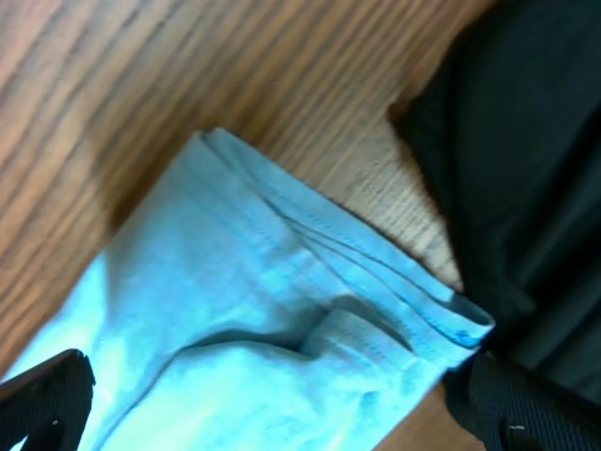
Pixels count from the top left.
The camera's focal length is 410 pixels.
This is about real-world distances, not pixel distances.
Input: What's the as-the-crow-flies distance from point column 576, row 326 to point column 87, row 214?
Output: Approx. 22 cm.
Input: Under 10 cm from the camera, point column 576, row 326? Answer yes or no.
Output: No.
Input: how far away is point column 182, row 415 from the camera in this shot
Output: Approx. 17 cm.
